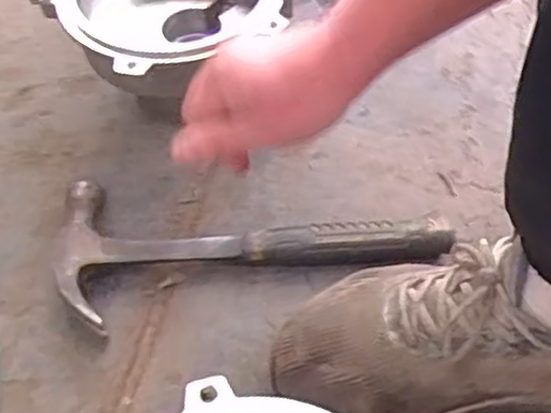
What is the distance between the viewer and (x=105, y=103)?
72.1 cm

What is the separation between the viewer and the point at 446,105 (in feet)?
2.384

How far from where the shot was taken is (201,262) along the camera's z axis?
1.972 feet

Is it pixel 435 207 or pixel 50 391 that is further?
pixel 435 207

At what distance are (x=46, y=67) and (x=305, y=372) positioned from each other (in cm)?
43.0

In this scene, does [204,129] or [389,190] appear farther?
[389,190]

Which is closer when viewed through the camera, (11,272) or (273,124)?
(273,124)

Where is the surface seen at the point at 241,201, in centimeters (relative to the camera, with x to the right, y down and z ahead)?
(-3.0, -0.5, 64.7)

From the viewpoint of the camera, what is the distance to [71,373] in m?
0.558

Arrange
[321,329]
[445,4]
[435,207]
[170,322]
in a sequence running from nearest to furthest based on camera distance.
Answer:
[445,4] → [321,329] → [170,322] → [435,207]

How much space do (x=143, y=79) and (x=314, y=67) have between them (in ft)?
0.640

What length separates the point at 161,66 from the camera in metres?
0.588

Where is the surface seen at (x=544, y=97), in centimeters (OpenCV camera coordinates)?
(11.9, -4.8, 31.0)

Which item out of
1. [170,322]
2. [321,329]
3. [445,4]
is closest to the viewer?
[445,4]

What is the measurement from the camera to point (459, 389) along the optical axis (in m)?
0.487

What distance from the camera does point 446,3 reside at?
1.445 ft

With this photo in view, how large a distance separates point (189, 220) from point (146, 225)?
0.121 ft

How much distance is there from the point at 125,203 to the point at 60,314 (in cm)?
10.9

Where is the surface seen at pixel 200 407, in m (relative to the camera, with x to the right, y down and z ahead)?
(-0.041, 0.112, 0.425)

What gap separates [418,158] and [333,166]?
8.2cm

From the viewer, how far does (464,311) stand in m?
0.458

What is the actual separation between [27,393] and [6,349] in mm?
45

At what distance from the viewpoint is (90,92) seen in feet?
2.408
